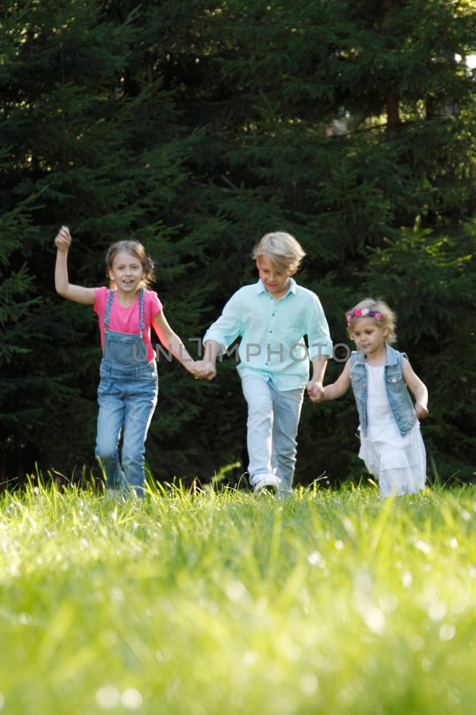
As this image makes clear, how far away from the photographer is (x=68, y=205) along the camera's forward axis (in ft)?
61.1

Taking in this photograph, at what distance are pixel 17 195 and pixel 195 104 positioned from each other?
5.52 m

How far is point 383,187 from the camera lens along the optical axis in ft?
65.6

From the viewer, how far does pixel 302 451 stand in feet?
68.7

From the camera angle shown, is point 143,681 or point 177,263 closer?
point 143,681

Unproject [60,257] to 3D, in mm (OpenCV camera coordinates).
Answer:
(-1163, -657, 11443)

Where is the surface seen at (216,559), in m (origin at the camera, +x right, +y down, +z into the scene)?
(-0.06, 0.56, 4.86)

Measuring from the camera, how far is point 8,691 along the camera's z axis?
3042mm

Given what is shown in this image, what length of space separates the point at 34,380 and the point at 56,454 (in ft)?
6.69

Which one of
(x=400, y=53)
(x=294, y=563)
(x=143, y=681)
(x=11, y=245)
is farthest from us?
(x=400, y=53)

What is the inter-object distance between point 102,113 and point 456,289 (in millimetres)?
4758

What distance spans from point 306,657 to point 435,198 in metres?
17.8

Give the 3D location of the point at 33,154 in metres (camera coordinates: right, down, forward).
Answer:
(-2.16, -2.15, 18.46)

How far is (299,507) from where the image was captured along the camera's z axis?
310 inches

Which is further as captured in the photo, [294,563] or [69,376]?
[69,376]

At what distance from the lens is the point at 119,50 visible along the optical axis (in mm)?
19854

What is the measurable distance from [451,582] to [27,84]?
47.7ft

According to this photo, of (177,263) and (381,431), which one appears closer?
(381,431)

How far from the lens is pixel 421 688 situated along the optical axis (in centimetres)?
302

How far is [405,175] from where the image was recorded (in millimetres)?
20541

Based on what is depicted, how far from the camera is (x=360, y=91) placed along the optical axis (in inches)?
832

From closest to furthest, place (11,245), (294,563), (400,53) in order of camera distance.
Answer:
(294,563) → (11,245) → (400,53)

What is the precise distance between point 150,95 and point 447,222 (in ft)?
13.0
